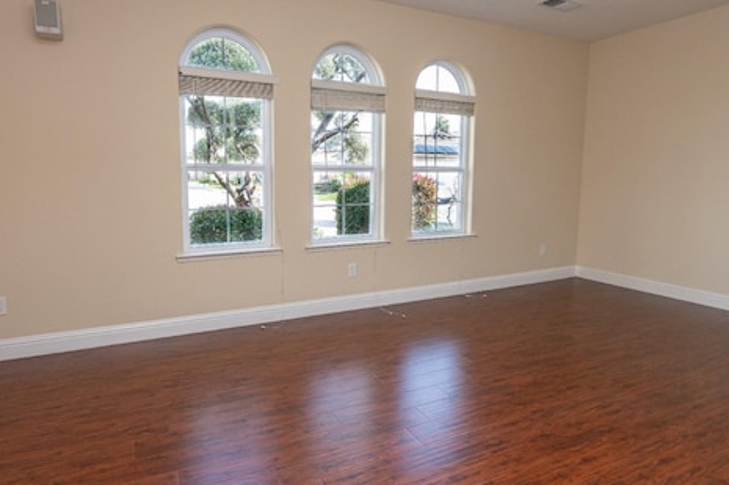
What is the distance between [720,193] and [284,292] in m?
4.21

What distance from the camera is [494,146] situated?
485 centimetres

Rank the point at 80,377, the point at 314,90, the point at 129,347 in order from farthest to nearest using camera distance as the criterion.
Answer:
the point at 314,90 → the point at 129,347 → the point at 80,377

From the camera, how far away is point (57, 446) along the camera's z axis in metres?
1.97

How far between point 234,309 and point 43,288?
1379mm

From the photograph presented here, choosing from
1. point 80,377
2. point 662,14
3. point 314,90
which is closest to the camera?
point 80,377

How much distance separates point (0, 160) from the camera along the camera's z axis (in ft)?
8.47

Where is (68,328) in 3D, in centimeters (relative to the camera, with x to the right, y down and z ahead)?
(-211, 61, 295)

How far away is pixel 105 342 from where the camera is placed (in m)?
3.08

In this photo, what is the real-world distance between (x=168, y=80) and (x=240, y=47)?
679mm

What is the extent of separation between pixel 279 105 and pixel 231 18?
0.75 metres

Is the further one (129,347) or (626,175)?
(626,175)

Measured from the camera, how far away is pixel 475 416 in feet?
8.10

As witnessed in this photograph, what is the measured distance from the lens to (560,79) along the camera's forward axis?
17.2ft

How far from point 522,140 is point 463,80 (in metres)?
1.00

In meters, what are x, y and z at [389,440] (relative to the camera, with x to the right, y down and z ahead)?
(0.11, 0.94, 2.20)

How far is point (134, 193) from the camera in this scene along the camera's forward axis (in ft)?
9.99

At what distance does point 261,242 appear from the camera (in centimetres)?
370

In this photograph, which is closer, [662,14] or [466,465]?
[466,465]

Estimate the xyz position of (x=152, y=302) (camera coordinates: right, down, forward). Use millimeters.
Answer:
(-1624, 454, 3226)

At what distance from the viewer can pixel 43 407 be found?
2.27 metres

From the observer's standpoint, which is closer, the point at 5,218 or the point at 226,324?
the point at 5,218

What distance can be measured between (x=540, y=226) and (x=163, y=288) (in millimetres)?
4200
